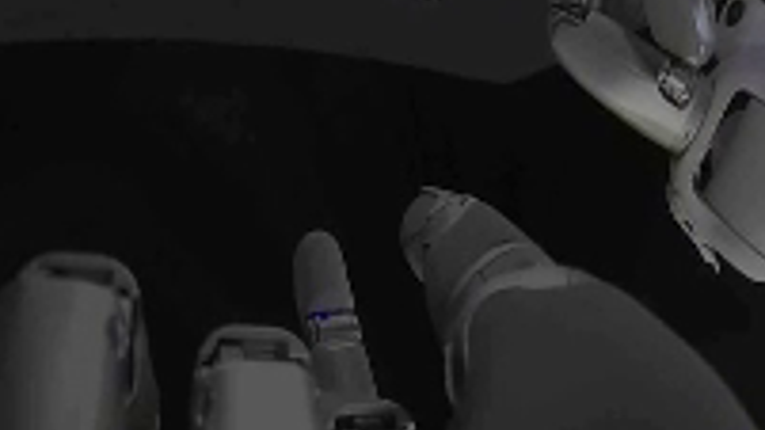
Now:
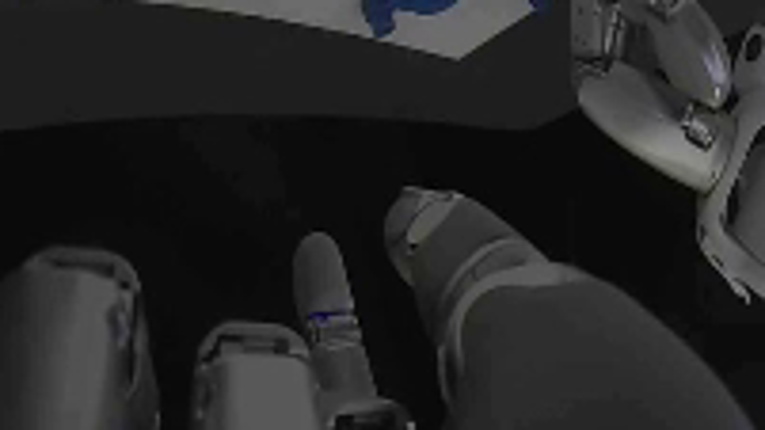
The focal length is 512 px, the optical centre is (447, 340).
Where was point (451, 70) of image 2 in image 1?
[426, 7]
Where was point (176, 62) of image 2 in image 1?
out of view
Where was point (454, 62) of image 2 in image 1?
out of view
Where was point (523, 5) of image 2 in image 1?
out of view
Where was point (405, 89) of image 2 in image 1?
[378, 25]
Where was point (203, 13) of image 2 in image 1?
out of view
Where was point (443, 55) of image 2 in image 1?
out of view
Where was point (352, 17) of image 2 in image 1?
out of view
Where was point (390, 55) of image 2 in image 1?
out of view
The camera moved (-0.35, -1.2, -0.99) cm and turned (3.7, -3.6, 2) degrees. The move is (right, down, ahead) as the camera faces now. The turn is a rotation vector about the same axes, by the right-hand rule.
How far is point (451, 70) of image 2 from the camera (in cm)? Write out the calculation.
Same point in image 1: (426, 7)
Lens distortion: too large to triangulate
Depth by eye: about 48.3 cm
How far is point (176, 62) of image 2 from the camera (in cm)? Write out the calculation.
Same point in image 1: out of view, so can't triangulate
Depth by eye: about 28.7 cm
